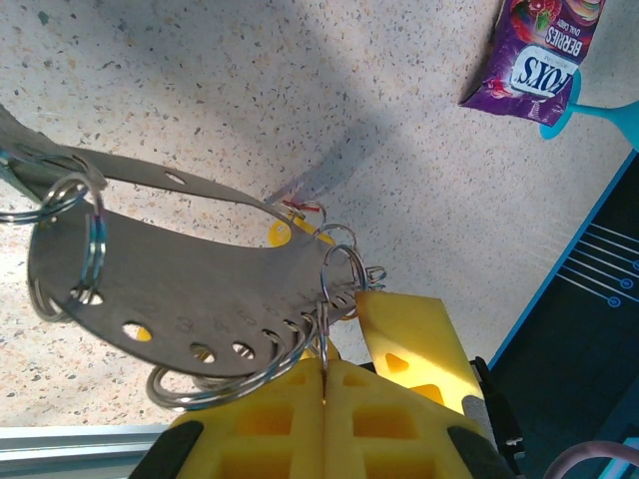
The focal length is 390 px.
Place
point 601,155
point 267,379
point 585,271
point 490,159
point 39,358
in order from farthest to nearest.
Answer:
point 585,271
point 601,155
point 490,159
point 39,358
point 267,379

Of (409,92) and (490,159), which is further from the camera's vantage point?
(490,159)

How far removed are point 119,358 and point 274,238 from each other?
0.116m

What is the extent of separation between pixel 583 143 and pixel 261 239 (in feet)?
1.571

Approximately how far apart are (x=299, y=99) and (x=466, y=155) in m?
0.196

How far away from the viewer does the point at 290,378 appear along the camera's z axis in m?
0.080

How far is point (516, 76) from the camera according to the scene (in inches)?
11.79

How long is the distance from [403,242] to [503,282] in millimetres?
274

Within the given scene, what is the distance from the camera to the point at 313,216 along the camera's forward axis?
272 mm

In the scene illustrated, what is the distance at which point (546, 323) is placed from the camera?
69.2 centimetres

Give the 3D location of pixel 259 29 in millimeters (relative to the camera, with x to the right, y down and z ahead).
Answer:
(-30, -106, 195)

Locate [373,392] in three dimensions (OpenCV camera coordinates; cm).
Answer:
(1.0, 2.9, 7.3)

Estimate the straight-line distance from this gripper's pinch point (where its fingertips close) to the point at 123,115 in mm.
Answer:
151

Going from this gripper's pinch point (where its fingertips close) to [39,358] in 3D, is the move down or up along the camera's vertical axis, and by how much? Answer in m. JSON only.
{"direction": "down", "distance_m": 0.028}

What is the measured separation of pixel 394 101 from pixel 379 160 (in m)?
0.042

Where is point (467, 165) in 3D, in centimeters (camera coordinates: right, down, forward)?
(13.9, -6.9, 36.3)

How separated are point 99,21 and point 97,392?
19.7 cm

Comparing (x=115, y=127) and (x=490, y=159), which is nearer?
(x=115, y=127)

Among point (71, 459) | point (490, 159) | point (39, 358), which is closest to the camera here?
point (39, 358)

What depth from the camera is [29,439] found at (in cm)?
21.5

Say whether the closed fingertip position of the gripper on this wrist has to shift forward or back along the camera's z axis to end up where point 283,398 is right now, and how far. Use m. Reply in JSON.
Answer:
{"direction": "back", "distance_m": 0.022}

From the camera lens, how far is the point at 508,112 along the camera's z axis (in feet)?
1.161

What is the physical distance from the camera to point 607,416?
0.601 m

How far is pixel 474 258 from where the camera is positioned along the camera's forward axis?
45.8cm

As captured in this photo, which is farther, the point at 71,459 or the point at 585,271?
the point at 585,271

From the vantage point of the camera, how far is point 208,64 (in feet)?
0.614

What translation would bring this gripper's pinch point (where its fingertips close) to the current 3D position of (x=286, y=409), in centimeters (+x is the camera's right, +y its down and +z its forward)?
(-0.7, -0.3, -2.2)
